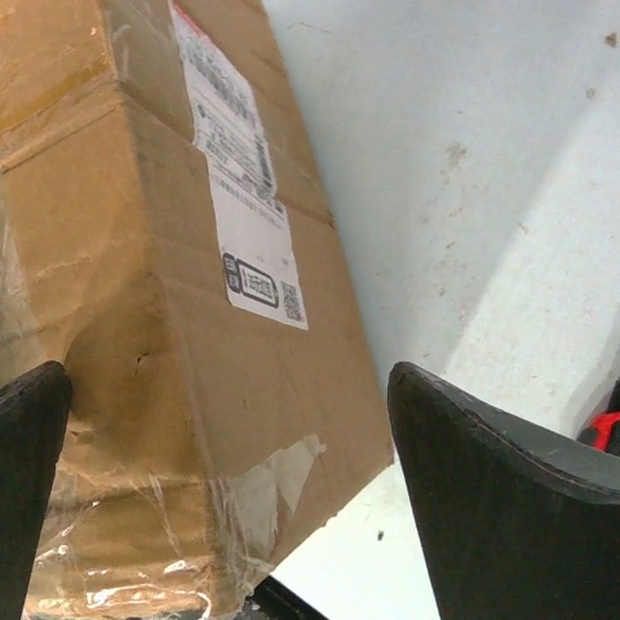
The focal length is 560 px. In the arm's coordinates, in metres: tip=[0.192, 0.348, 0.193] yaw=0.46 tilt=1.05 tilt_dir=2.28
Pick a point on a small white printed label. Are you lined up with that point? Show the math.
Small white printed label: pixel (230, 138)
Where the gripper would land if lowered straight down: (226, 377)
Error right in the image: about -0.018 m
Error up in the image: about 0.089 m
Image right, in the arm's axes = (cos(yaw), sin(yaw)) = (cos(0.46), sin(0.46)) = (0.896, 0.444)
Image up, in the arm's axes = (-sin(yaw), cos(yaw)) = (-0.444, 0.896)
Move = error right * image right + error up * image up = -0.018 * (0.896, 0.444) + 0.089 * (-0.444, 0.896) = (-0.056, 0.072) m
New position = tip + move = (0.192, 0.348) + (-0.056, 0.072) = (0.136, 0.420) m
Length of the move = sqrt((-0.056)^2 + 0.072^2) = 0.091 m
Lined up (within 0.02 m)? 0.091 >= 0.02, so no
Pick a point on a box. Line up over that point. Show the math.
Box: pixel (146, 257)
Where the gripper would land if lowered straight down: (226, 377)
Error right in the image: about -0.012 m
Error up in the image: about 0.030 m
Image right, in the arm's axes = (cos(yaw), sin(yaw)) = (cos(0.46), sin(0.46)) = (0.896, 0.444)
Image up, in the arm's axes = (-sin(yaw), cos(yaw)) = (-0.444, 0.896)
Move = error right * image right + error up * image up = -0.012 * (0.896, 0.444) + 0.030 * (-0.444, 0.896) = (-0.024, 0.022) m
New position = tip + move = (0.192, 0.348) + (-0.024, 0.022) = (0.168, 0.370) m
Length of the move = sqrt((-0.024)^2 + 0.022^2) = 0.033 m
Lined up before moving (within 0.02 m)? 0.033 >= 0.02, so no
